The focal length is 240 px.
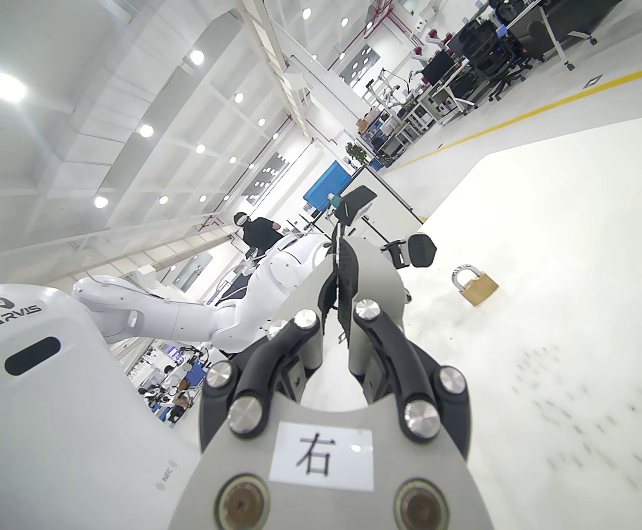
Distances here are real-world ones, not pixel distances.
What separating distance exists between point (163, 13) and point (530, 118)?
12.931 ft

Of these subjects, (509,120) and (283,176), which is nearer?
(509,120)

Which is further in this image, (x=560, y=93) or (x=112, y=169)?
(x=112, y=169)

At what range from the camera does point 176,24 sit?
248.1 centimetres

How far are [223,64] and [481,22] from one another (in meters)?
3.977

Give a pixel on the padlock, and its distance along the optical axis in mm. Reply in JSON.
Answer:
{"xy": [476, 287], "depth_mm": 337}

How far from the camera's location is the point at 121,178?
3.514m

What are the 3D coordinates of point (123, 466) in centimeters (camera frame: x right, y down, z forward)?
(-25.7, 27.2, 25.9)

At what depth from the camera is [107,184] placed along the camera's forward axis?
337.6 centimetres

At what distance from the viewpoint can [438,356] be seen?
1.112 feet

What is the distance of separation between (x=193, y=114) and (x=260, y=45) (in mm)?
1630

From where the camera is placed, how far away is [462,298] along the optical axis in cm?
37.7

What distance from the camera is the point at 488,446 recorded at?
211 millimetres

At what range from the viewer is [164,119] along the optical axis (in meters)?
3.407

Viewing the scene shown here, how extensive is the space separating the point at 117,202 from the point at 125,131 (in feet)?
4.387

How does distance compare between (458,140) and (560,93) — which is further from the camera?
(458,140)

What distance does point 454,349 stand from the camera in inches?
12.77

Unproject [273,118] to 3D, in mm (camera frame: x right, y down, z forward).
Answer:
(-1272, -3225, 5689)
